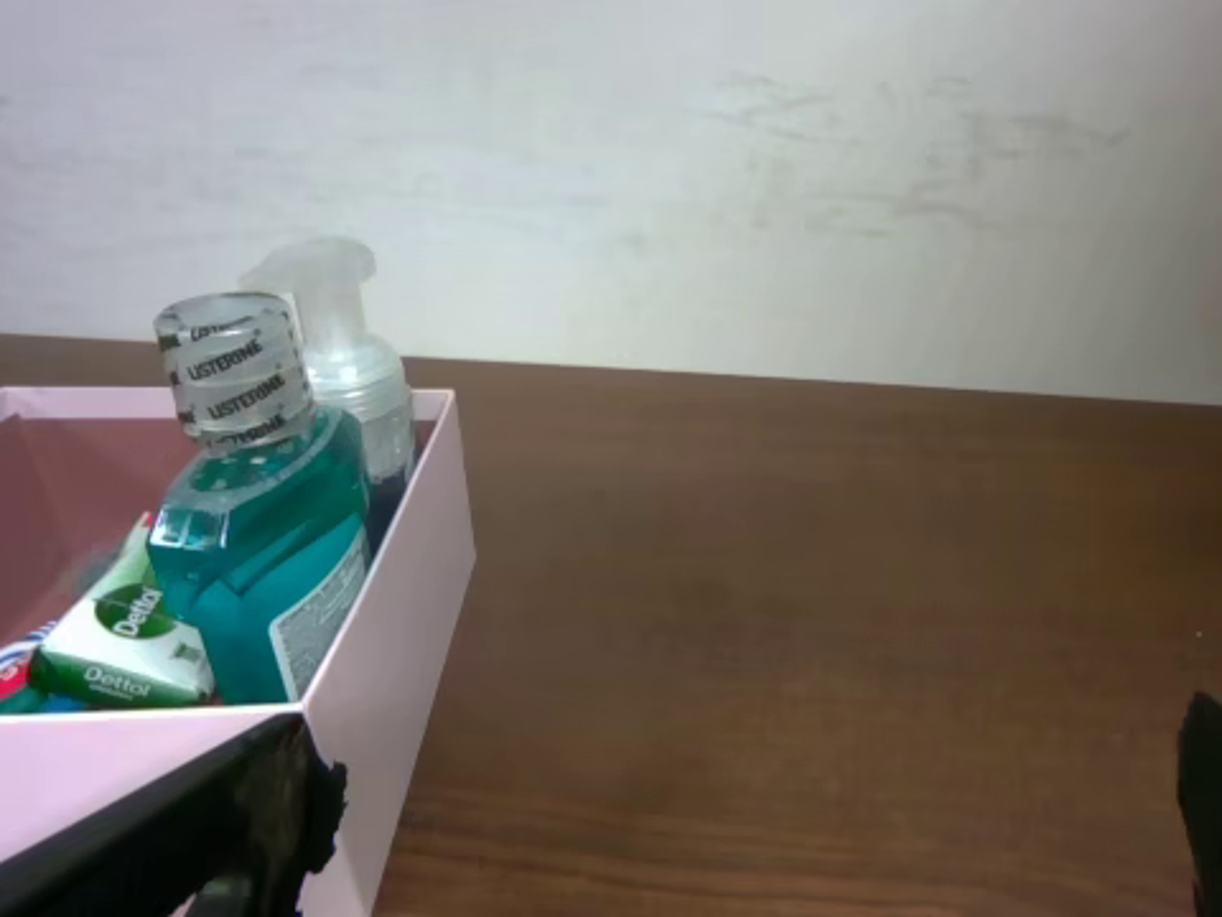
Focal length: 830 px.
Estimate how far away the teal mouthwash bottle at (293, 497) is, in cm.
23.1
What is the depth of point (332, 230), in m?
0.60
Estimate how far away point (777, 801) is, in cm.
29.5
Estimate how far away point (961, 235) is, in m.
0.57
